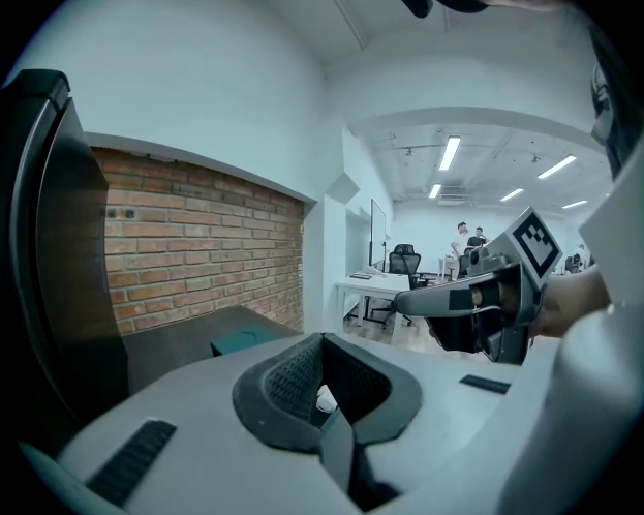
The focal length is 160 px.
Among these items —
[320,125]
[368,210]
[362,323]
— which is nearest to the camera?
[320,125]

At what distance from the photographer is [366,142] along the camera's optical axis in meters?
2.361

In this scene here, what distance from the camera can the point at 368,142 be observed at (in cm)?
244.6

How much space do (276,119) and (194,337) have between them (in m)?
1.152

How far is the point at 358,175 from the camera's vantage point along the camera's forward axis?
50.18 inches

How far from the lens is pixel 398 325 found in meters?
1.140

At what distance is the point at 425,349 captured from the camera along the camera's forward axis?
4.554 feet

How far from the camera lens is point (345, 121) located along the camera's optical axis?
1061 millimetres

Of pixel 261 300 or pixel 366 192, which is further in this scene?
pixel 366 192

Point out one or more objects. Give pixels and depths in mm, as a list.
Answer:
- box (242, 342): 363 mm

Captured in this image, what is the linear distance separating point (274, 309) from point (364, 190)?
2.006 metres

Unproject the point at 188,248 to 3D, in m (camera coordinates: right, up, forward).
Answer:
(-0.571, 0.037, 0.545)

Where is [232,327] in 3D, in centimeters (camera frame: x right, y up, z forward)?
(-35.7, -27.9, 53.9)

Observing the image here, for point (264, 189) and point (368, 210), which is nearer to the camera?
point (264, 189)

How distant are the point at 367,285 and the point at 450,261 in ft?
14.609

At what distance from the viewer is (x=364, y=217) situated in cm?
215.4

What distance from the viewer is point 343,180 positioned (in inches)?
43.89

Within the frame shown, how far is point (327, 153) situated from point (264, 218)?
71.3 centimetres
